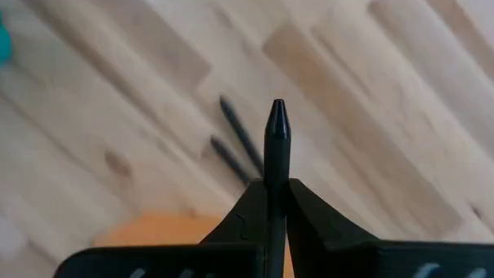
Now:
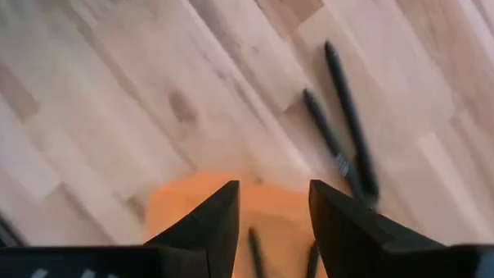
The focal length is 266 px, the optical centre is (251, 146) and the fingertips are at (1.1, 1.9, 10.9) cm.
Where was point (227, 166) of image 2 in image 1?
[165, 207]
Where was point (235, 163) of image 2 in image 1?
[171, 203]
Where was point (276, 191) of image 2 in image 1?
[210, 221]
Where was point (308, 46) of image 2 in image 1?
[207, 102]
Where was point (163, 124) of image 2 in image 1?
[104, 179]
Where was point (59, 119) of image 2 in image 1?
[13, 186]
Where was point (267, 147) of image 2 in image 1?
[193, 185]
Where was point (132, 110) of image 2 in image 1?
[75, 171]
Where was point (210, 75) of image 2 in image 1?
[136, 135]
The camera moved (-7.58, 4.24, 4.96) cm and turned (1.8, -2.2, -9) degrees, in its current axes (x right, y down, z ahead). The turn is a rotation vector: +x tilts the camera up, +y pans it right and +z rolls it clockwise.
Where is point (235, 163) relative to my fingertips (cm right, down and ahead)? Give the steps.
Match in image 1: (171, 203)
Lens distortion: small
Corrected for the turn = (171, 203) rotated by (-1.8, 2.2, 9) degrees = (173, 199)
Shift in x = 173 - 235 = -62 px
Pixels from centre = 173 - 251 = -78 px
Depth = (focal length · move right - pixels from centre · move ahead) / shift = (266 · (-7.58) - (-78) · 4.96) / (-62) = (-2016.28 - (-386.88)) / (-62) = -1629.4 / (-62) = 26.3 cm
Right of the camera = (x - centre x) · depth / focal length = (235 - 251) · 26.3 / 266 = -1.6 cm
Down from the camera = (y - centre y) · depth / focal length = (163 - 146) · 26.3 / 266 = 1.7 cm
Offset = (right, down, depth) - fingertips = (-1.6, 1.7, 26.3) - (1.1, 1.9, 10.9) = (-2.7, -0.2, 15.4) cm
Between the fingers? no
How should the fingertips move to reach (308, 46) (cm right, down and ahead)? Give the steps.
Match in image 1: (207, 102)
Lens distortion: small
Corrected for the turn = (207, 102) rotated by (-1.8, 2.2, 9) degrees = (224, 105)
Shift in x = 224 - 308 = -84 px
Pixels from centre = 224 - 251 = -27 px
Depth = (focal length · move right - pixels from centre · move ahead) / shift = (266 · (-7.58) - (-27) · 4.96) / (-84) = (-2016.28 - (-133.92)) / (-84) = -1882.36 / (-84) = 22.4 cm
Right of the camera = (x - centre x) · depth / focal length = (308 - 251) · 22.4 / 266 = 4.8 cm
Down from the camera = (y - centre y) · depth / focal length = (46 - 146) · 22.4 / 266 = -8.4 cm
Offset = (right, down, depth) - fingertips = (4.8, -8.4, 22.4) - (1.1, 1.9, 10.9) = (3.7, -10.3, 11.5) cm
Between the fingers? no
